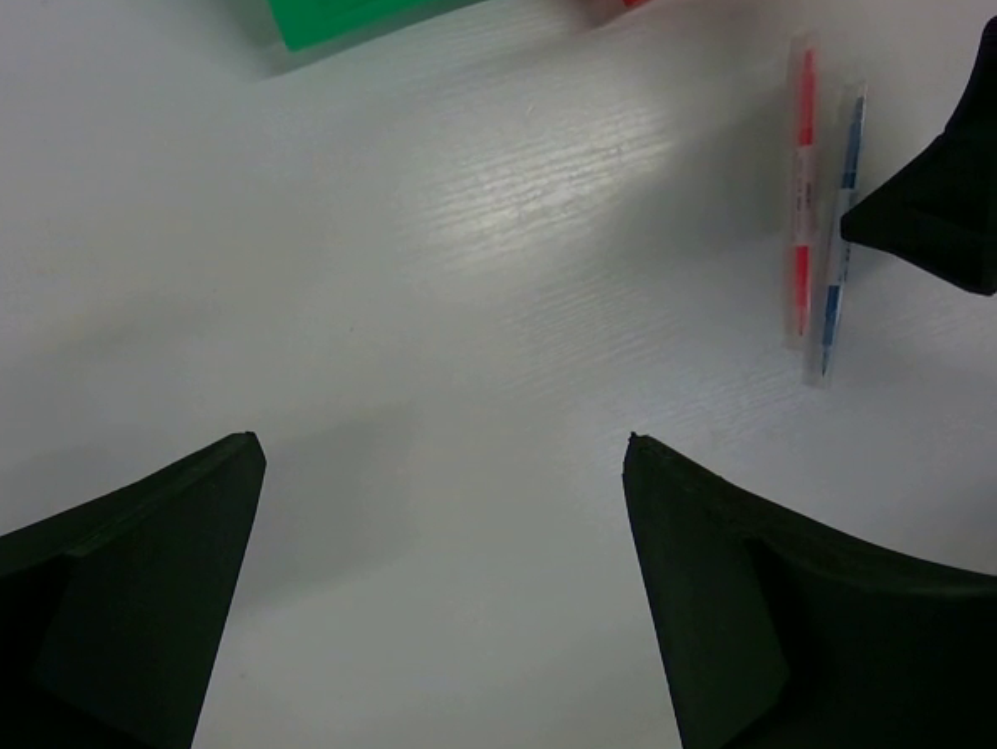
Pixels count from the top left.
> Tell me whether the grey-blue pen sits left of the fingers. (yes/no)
no
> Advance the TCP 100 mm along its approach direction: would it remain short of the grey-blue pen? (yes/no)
yes
